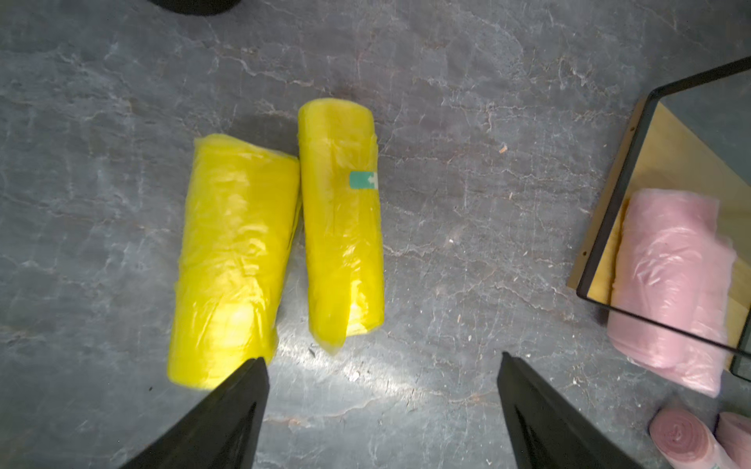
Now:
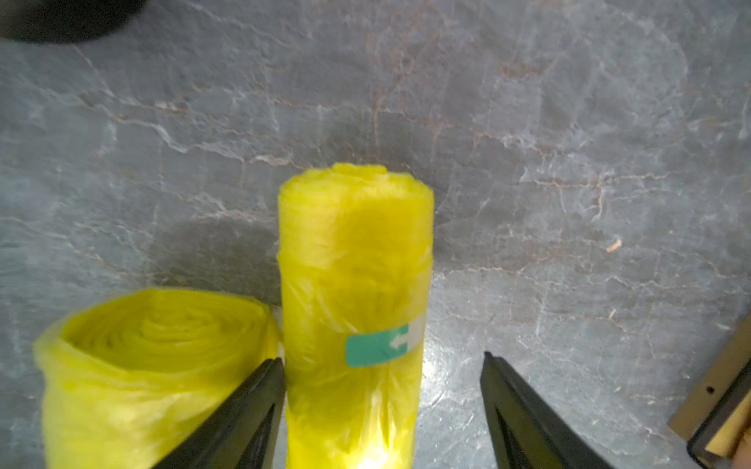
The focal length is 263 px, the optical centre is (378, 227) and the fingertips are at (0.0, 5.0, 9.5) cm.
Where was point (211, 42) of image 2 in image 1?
[273, 20]
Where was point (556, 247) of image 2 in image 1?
[468, 147]
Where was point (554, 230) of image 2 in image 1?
[465, 136]
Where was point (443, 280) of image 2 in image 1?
[403, 163]
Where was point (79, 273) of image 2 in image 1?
[186, 142]
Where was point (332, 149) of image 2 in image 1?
[335, 79]
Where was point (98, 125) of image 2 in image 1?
[210, 57]
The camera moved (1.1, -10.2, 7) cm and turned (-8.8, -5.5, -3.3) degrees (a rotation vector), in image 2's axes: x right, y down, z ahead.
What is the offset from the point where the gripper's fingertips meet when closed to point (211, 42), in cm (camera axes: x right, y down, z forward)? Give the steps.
Match in image 1: (273, 20)
Lens distortion: small, but non-square pixels can throw off triangulation
Depth by eye ≈ 9.2 cm
Right of the camera ≈ -5.9 cm
Down from the camera ≈ -6.1 cm
From the fingertips = (right, down, depth) − fingertips = (-5.9, -6.1, 9.2) − (0.0, 5.0, 9.5) = (-5.9, -11.1, -0.3) cm
Would the fingertips close on that exact spot? no
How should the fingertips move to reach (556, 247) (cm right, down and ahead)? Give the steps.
Match in image 1: (468, 147)
Lens distortion: small
Corrected for the turn = (468, 147) rotated by (8.8, 5.5, 3.3) degrees = (510, 103)
Shift in y = 103 − 247 = -144 px
Pixels from centre = 103 − 227 = -124 px
Depth = (focal length × move down − pixels from centre × move ahead) ÷ shift = (263 × (-10.2) − (-124) × 7) ÷ (-144) = (-2682.6 − (-868)) ÷ (-144) = -1814.6 ÷ (-144) = 12.6 cm
Right of the camera = (x − centre x) × depth ÷ focal length = (556 − 378) × 12.6 ÷ 263 = 8.5 cm
Down from the camera = (y − centre y) × depth ÷ focal length = (247 − 227) × 12.6 ÷ 263 = 1.0 cm
From the fingertips = (right, down, depth) − fingertips = (8.5, 1.0, 12.6) − (0.0, 5.0, 9.5) = (8.5, -4.0, 3.1) cm
Would the fingertips close on that exact spot? no
